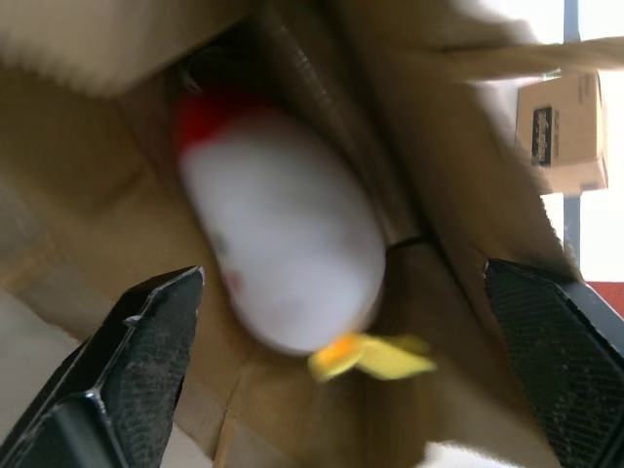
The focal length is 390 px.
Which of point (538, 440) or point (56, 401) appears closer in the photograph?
point (56, 401)

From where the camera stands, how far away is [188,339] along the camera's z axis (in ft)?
0.288

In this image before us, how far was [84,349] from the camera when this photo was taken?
6.1cm

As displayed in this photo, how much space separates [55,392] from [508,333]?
0.089 meters

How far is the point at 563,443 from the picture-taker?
6.8cm

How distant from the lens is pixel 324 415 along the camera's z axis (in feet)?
0.424

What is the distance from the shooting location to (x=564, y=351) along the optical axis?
0.227ft

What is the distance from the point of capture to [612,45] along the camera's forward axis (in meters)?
0.062

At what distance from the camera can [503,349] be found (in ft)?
0.345

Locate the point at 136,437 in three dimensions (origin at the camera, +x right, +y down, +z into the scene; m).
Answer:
(-0.028, 0.033, 0.062)

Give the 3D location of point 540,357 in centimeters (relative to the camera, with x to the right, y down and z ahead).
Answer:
(4.7, 2.5, 7.6)

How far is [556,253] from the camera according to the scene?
82 millimetres

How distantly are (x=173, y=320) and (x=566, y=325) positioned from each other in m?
0.076

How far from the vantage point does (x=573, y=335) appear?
67 mm

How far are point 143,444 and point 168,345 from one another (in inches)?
0.71

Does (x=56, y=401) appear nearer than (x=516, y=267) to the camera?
Yes

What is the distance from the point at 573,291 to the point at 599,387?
0.017 metres

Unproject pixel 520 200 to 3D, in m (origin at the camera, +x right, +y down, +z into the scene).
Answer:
(0.046, -0.007, 0.082)

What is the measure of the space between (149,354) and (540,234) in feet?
0.276
